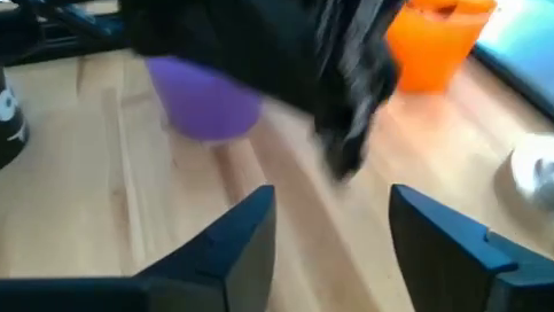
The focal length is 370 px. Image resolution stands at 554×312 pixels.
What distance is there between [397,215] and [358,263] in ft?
0.80

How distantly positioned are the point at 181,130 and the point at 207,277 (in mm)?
379

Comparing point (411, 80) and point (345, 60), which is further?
point (411, 80)

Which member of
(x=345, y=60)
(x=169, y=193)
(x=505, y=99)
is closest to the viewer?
(x=345, y=60)

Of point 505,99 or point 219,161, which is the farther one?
point 505,99

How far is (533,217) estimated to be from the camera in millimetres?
336

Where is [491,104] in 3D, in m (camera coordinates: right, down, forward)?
(0.287, -0.068, 0.474)

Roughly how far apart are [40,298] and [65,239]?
0.35 meters

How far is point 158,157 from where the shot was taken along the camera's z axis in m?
0.41

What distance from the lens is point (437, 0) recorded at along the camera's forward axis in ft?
1.63

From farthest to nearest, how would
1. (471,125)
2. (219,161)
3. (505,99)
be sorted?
(505,99) → (471,125) → (219,161)

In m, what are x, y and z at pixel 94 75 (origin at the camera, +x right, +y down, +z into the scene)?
(-0.236, -0.106, 0.495)

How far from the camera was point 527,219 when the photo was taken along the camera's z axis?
1.124 ft

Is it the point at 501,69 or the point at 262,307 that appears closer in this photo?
the point at 262,307

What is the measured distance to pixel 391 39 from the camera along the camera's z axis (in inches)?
17.66

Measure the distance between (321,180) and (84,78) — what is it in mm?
335

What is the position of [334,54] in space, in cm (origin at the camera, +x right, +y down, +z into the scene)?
(1.3, -2.2, 8.0)

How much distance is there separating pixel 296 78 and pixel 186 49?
0.05 metres

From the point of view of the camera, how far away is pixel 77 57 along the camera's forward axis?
0.52 metres

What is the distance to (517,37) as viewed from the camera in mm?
2250

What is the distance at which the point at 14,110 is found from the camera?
1.269 ft

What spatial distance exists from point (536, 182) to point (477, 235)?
1.138ft

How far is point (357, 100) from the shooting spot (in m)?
0.08
